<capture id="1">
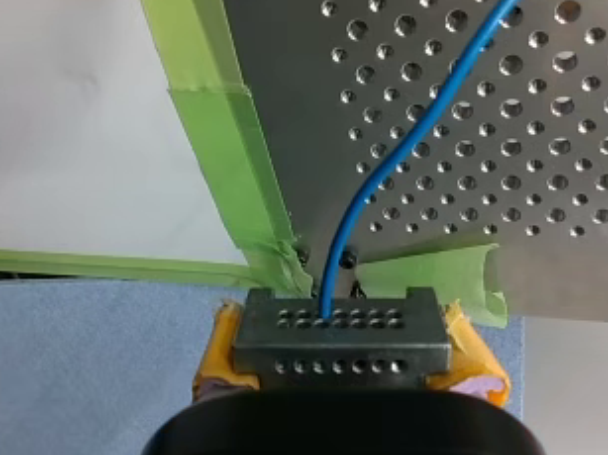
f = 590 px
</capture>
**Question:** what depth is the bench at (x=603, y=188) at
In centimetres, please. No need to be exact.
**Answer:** 27

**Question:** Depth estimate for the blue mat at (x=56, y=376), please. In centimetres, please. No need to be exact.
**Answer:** 51

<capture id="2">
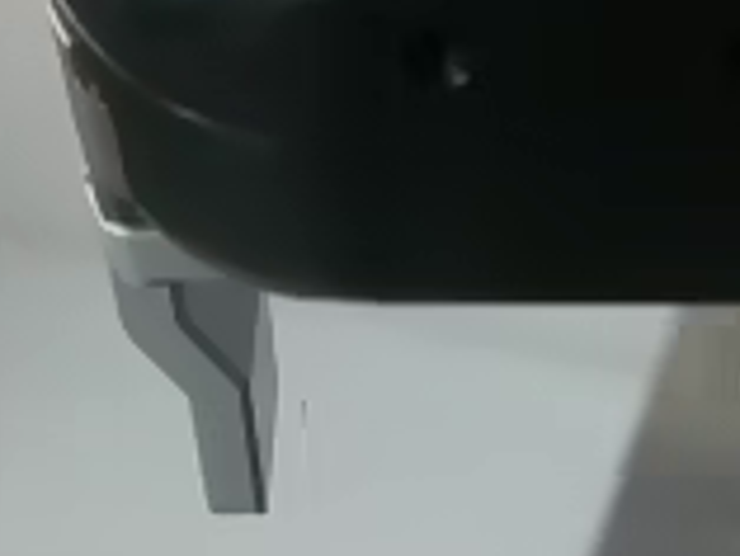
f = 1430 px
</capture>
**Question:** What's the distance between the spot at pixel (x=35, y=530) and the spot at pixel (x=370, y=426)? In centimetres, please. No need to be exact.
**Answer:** 36

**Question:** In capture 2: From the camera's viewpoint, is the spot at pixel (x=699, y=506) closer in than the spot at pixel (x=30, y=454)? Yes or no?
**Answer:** Yes.

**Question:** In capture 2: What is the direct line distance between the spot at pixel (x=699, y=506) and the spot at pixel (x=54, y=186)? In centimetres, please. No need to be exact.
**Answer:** 138

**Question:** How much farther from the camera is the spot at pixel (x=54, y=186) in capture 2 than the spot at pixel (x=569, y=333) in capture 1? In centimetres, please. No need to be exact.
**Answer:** 125

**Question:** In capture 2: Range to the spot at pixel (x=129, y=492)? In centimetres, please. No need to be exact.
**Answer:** 142

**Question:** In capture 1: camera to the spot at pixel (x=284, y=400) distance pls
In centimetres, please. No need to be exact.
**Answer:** 9

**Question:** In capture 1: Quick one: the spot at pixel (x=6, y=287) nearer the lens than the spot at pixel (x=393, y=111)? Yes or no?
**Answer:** No.

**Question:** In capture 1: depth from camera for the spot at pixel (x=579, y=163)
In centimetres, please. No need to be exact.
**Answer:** 27

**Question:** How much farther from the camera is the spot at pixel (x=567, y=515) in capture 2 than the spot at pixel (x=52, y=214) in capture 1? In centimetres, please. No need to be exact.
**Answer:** 97

